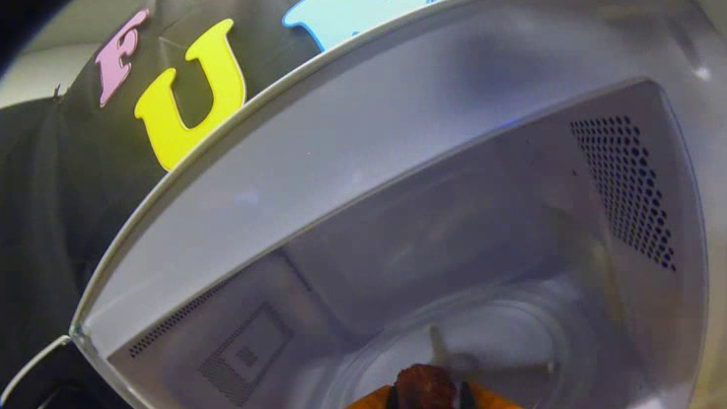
Is the surface at 482,323 located more distant from the camera compared to the surface at 163,140? Return JSON.
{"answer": false}
How far is the surface at 501,359 located from the surface at 190,109 in cm? Return JSON.
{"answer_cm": 68.8}
Let me know the depth of the surface at 344,397. [cm] Return JSON.
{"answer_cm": 22.8}
distance the surface at 234,87 and the surface at 194,134
[cm] Return JSON.
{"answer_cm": 12.9}
Estimate the depth separation of the surface at 234,87 relative to the surface at 501,359. [cm] Return JSON.
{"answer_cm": 34.7}
